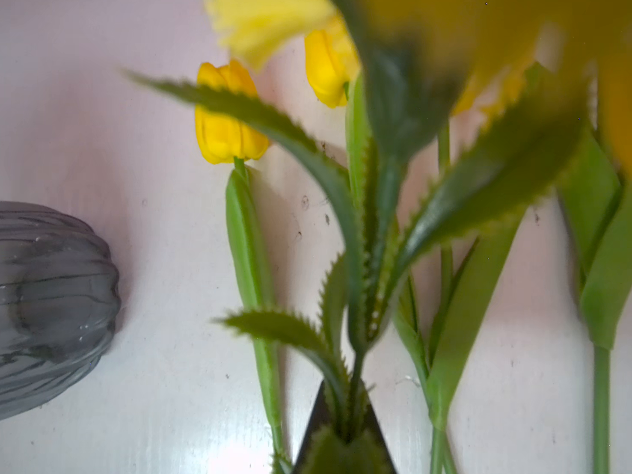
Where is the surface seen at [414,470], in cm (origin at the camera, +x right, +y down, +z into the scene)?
(4.7, 10.1, 13.3)

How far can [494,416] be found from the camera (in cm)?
12.3

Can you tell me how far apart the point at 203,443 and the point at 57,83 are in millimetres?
242

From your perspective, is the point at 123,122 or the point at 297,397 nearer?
the point at 297,397

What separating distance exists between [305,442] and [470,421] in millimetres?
97

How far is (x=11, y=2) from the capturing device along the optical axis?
23.1 centimetres

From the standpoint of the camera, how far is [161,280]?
0.178 meters

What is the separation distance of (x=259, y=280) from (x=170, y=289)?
7.4 cm

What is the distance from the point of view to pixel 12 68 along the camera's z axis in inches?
8.93

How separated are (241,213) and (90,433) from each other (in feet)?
0.573

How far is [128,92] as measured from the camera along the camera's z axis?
19.4 cm

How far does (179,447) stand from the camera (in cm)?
17.1

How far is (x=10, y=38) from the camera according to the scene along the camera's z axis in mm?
229

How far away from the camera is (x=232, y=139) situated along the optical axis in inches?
5.45

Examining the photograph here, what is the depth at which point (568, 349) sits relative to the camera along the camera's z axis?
0.379ft

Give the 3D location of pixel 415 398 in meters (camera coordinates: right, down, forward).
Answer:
(0.048, 0.071, 0.134)

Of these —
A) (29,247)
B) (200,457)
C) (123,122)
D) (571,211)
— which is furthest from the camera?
(123,122)

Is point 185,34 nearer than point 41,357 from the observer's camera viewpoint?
No

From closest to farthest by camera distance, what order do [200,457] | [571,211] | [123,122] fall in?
[571,211]
[200,457]
[123,122]

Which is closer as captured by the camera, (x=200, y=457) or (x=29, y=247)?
(x=29, y=247)

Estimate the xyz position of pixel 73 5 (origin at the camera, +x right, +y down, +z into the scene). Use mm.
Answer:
(-169, -152, 212)

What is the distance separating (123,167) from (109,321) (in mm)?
87

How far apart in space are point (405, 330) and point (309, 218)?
0.230 feet
